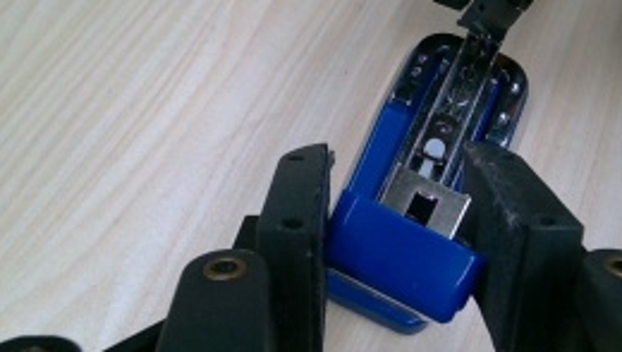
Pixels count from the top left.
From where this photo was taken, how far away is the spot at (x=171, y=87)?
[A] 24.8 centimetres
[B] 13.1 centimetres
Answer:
A
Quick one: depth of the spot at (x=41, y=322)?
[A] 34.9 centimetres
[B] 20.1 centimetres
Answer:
B
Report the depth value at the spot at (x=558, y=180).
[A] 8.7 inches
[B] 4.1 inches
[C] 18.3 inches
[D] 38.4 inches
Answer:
A
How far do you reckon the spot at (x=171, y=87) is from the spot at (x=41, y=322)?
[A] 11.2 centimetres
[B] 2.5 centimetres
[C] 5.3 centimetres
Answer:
A
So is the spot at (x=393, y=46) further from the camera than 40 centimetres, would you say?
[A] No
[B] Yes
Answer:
A
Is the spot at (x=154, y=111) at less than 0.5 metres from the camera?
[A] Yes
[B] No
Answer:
A
